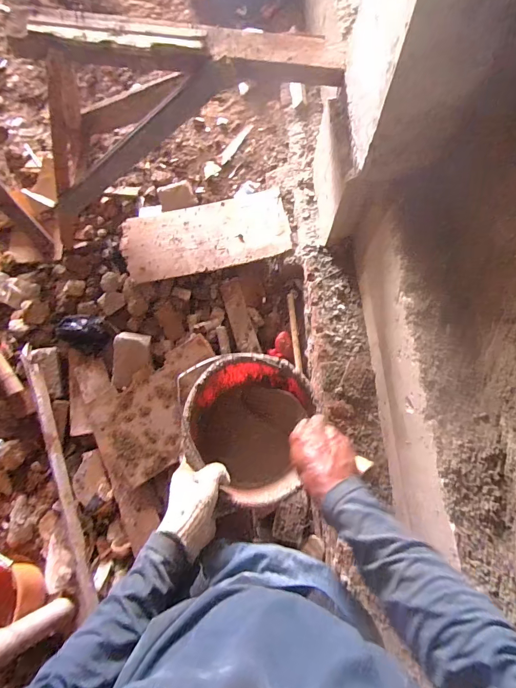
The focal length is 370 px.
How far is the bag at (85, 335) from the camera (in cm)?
149.8
